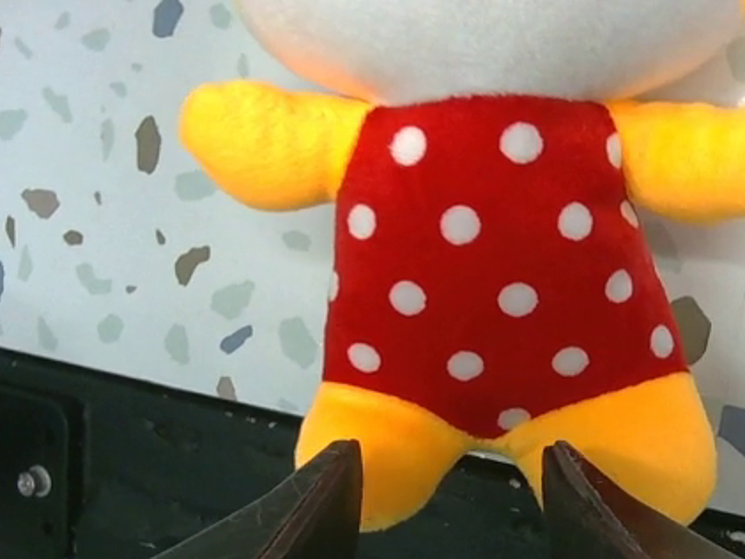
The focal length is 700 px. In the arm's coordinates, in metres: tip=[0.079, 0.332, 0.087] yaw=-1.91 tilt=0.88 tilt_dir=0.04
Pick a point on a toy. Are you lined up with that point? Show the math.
Toy: pixel (483, 151)
Spot straight below the gripper: (483, 444)
Gap right in the picture ≈ 0.008 m
Gap up in the picture ≈ 0.063 m
Picture right, in the arm's axes = (cos(yaw), sin(yaw)) = (cos(-1.91), sin(-1.91)) = (-0.333, -0.943)
Picture up, in the arm's axes = (-sin(yaw), cos(yaw)) = (0.943, -0.333)
Move = gap right × picture right + gap up × picture up = 0.008 × (-0.333, -0.943) + 0.063 × (0.943, -0.333) = (0.057, -0.029) m
Goal = tip + move = (0.079, 0.332) + (0.057, -0.029) = (0.136, 0.303) m
Length of the move = √(0.057² + (-0.029)²) = 0.064 m
Lined up (within 0.02 m)? 0.064 ≥ 0.02, so no
